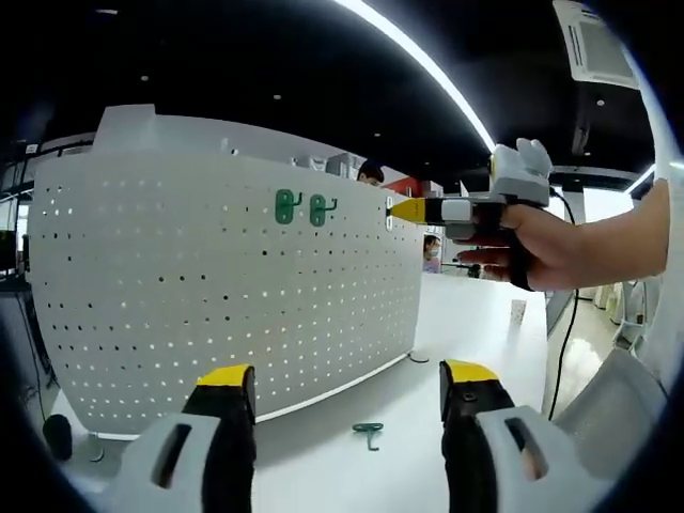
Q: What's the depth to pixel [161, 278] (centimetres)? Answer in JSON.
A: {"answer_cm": 18.3}
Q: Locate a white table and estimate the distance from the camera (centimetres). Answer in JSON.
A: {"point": [470, 321], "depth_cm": 72.9}
